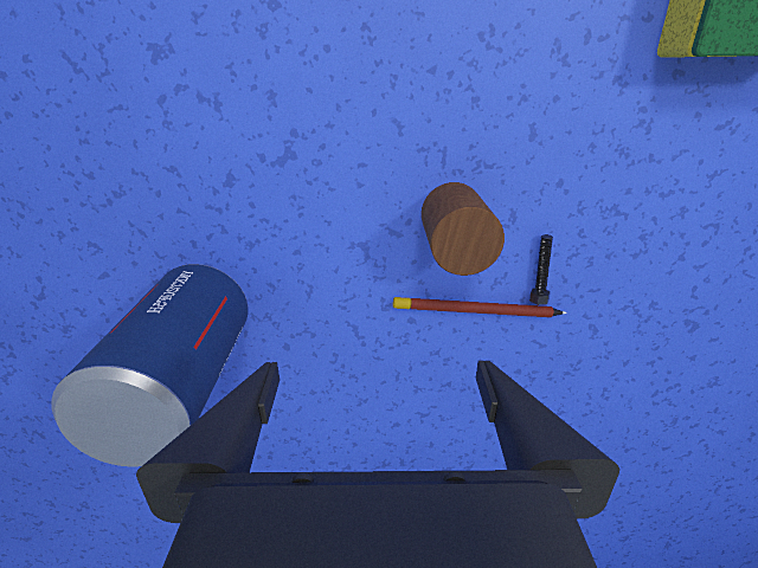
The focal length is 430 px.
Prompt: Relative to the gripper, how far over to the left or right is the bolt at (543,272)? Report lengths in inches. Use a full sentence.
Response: Laterally, the bolt at (543,272) lies away from the gripper tips by 4.6in right.

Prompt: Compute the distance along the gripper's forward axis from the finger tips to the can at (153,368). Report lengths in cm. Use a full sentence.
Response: In the gripper's forward direction, the gap from the tips to the can at (153,368) measures 4.7cm.

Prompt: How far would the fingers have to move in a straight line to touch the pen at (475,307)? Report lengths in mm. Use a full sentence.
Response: Measured at the fingertips, my distance to the pen at (475,307) is 182mm.

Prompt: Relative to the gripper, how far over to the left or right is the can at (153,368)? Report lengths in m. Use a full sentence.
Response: The side-to-side move that centers the gripper on the can at (153,368) is 0.108m left.

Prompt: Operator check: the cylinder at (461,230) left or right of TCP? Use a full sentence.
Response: Aligning the TCP with the cylinder at (461,230) requires a shift to the right.

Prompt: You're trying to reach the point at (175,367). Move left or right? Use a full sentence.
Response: The lateral correction needed for the point at (175,367) is to the left.

